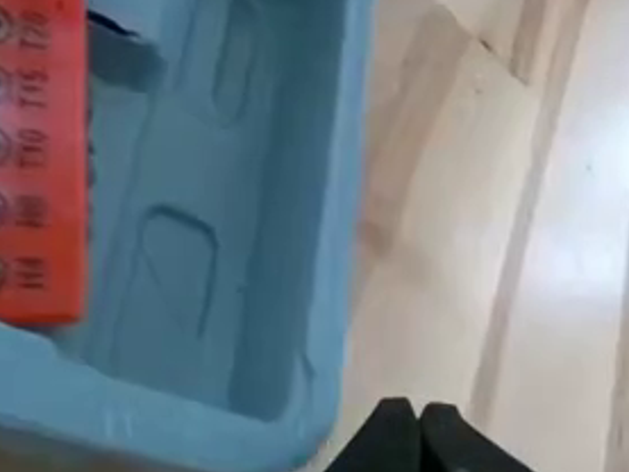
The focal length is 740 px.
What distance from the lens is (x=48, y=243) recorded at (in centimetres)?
9.9

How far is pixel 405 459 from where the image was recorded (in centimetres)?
8.0

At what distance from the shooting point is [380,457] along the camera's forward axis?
8.0cm

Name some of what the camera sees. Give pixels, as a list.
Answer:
- tool case (216, 237)

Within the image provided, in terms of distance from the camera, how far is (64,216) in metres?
0.101

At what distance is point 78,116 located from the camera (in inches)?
4.15

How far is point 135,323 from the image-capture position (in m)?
0.113

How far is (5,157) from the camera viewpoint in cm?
10.0
